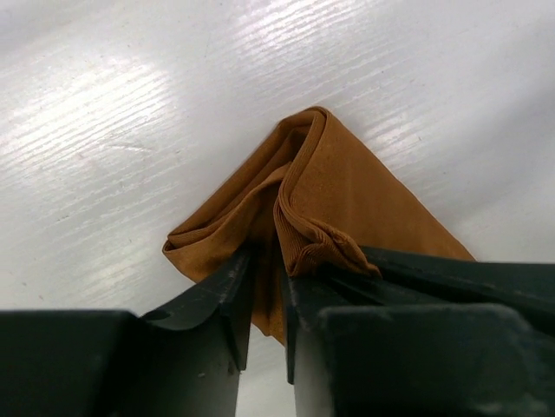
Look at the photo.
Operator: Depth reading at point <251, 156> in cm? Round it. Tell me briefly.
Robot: Somewhere near 14 cm.
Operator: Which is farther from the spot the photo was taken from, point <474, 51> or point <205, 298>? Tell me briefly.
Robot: Point <474, 51>.
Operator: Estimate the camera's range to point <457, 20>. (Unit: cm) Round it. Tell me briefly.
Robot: The depth is 14 cm.
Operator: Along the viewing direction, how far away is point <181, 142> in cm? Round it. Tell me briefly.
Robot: 13 cm or so.
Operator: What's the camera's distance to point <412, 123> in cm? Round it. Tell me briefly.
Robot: Depth: 15 cm.
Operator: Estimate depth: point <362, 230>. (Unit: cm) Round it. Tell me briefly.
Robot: The camera is 13 cm from point <362, 230>.
